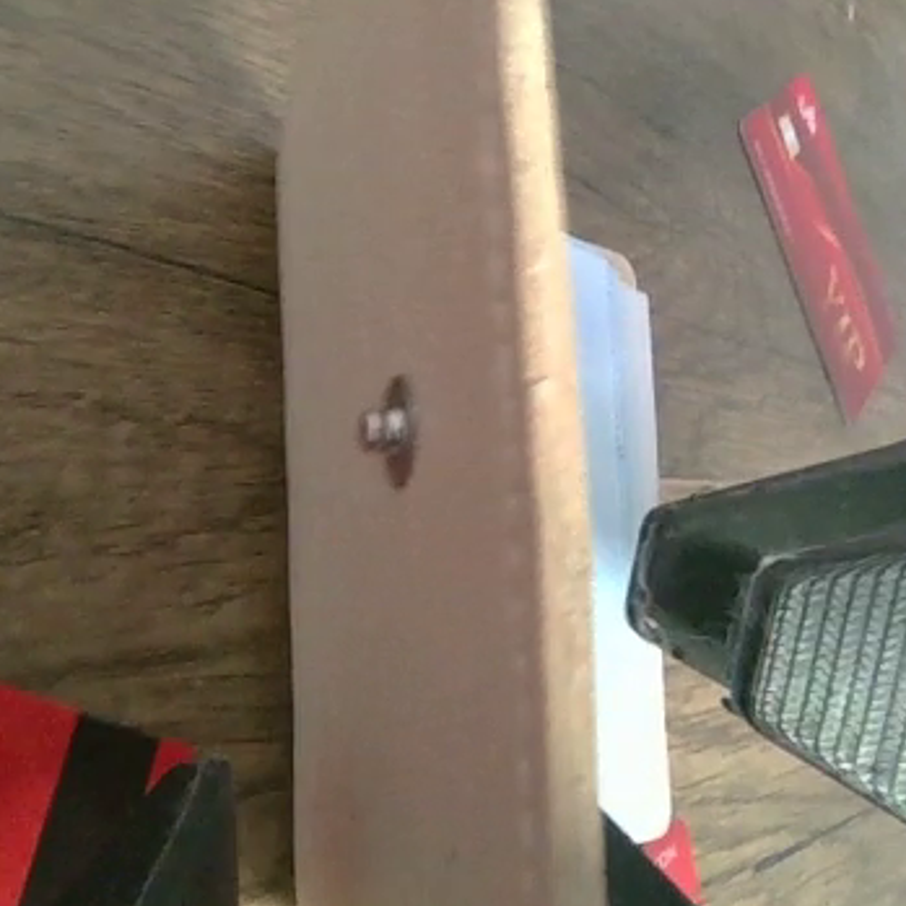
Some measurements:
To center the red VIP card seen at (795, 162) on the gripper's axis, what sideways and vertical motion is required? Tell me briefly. You'd move 116 mm to the right and 28 mm up.
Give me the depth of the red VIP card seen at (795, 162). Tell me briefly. It's 270 mm away.
